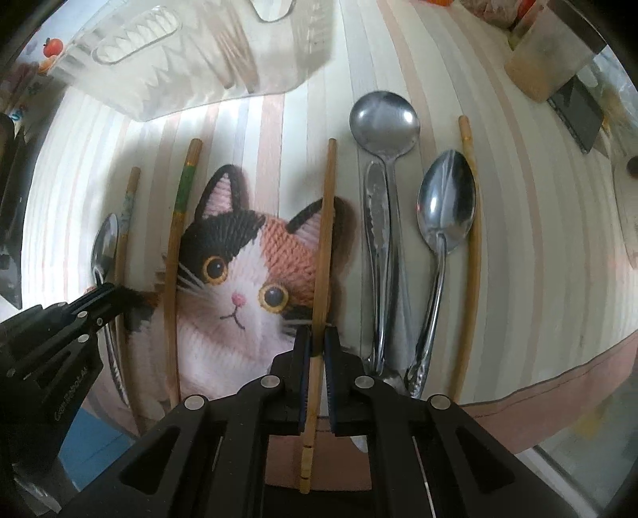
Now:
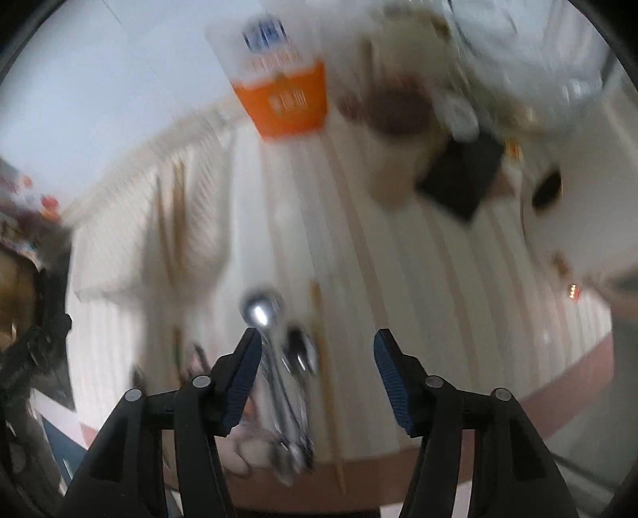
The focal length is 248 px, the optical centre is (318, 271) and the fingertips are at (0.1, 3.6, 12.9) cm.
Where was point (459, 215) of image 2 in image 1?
[581, 142]
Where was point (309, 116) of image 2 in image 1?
out of view
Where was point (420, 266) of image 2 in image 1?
[560, 162]
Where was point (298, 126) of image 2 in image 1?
out of view
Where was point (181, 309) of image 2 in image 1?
[220, 113]
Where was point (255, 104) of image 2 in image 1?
out of view
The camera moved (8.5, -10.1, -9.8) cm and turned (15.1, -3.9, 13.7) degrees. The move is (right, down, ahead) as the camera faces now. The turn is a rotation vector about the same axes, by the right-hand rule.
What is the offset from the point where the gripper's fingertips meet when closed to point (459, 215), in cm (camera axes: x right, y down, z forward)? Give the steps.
Same point in image 1: (581, 142)
Lens distortion: too large to triangulate
Depth by eye ≈ 22.0 cm
Right of the camera ≈ 14.6 cm
Down from the camera ≈ -5.8 cm
From the fingertips = (right, down, depth) - fingertips = (14.6, -5.8, 22.0) - (0.1, 3.6, 12.9) = (14.5, -9.4, 9.1) cm
Between the fingers? no
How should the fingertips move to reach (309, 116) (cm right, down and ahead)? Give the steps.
Same point in image 1: out of view, so can't triangulate
Depth by eye ≈ 26.3 cm
Right of the camera ≈ -1.0 cm
Down from the camera ≈ -19.3 cm
From the fingertips = (right, down, depth) - fingertips = (-1.0, -19.3, 26.3) - (0.1, 3.6, 12.9) = (-1.1, -22.9, 13.4) cm
Between the fingers? no
